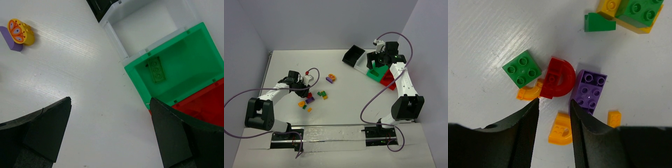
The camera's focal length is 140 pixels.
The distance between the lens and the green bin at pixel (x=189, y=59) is 350 millimetres.
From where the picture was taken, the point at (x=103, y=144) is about 379 millimetres away.
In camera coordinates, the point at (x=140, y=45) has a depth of 355 millimetres.
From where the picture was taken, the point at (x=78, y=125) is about 379 millimetres away.
